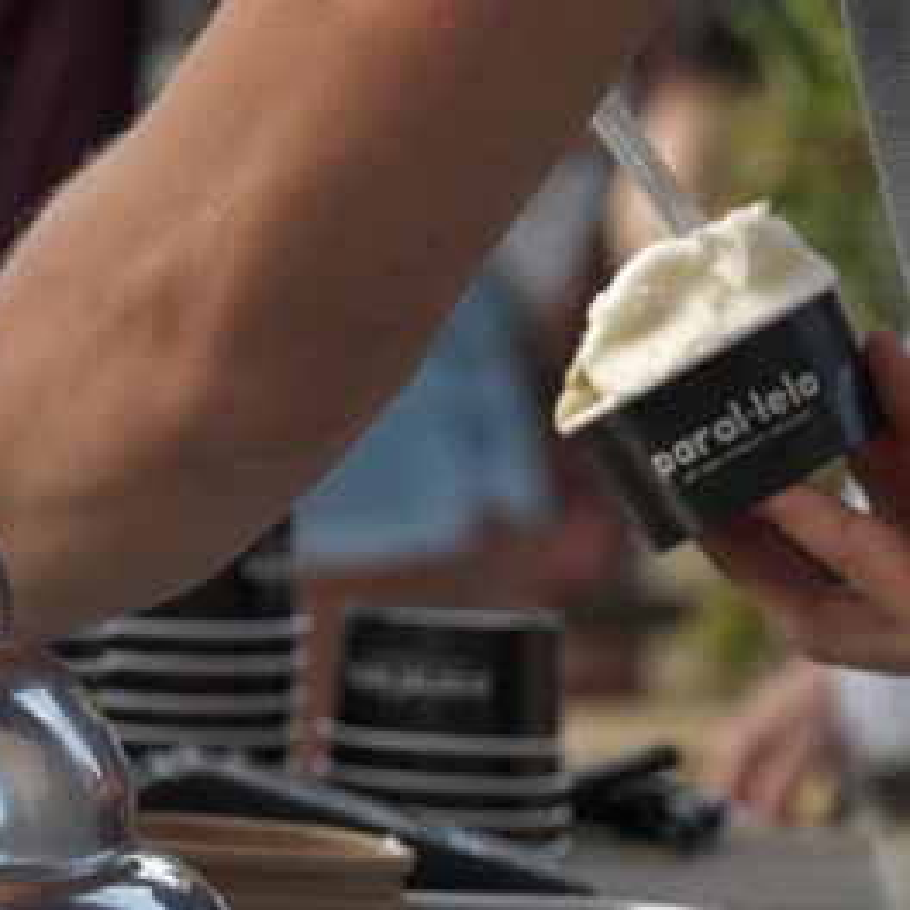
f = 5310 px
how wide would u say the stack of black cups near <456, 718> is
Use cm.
~8.9 centimetres.

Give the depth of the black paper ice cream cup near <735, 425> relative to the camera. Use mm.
~1549 millimetres.

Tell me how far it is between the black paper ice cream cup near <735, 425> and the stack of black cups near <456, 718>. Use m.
~0.451 metres.

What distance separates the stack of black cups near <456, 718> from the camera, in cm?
~198.3 centimetres.

